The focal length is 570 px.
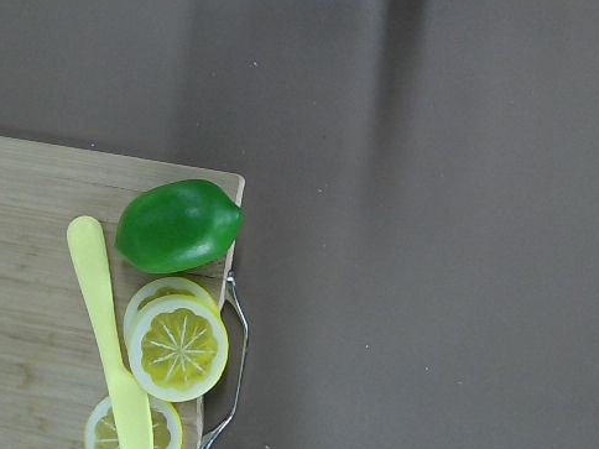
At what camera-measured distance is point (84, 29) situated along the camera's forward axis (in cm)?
36.8

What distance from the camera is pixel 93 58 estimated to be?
36.7 cm

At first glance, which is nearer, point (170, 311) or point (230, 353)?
point (170, 311)

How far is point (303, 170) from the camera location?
0.362 metres

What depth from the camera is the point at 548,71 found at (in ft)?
1.171

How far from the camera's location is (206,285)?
0.347 m

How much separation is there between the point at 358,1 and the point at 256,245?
169 millimetres

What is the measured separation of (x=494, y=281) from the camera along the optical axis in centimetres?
35.7

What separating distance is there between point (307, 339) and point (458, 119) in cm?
16.8

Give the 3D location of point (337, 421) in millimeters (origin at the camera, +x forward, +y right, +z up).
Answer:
(360, 23, -122)

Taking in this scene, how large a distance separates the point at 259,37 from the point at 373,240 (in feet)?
0.488

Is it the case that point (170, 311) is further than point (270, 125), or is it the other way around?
point (270, 125)

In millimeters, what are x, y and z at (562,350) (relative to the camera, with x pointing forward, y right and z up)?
(356, 162, -78)

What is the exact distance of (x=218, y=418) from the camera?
0.361 meters

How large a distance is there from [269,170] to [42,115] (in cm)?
15.2

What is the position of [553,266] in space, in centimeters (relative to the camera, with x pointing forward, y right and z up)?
(35.6, 15.7, -2.6)

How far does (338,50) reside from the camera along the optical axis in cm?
36.2

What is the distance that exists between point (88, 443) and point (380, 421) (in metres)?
0.177

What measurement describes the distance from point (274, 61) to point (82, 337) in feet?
0.684

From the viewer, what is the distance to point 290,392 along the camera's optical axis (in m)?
0.361
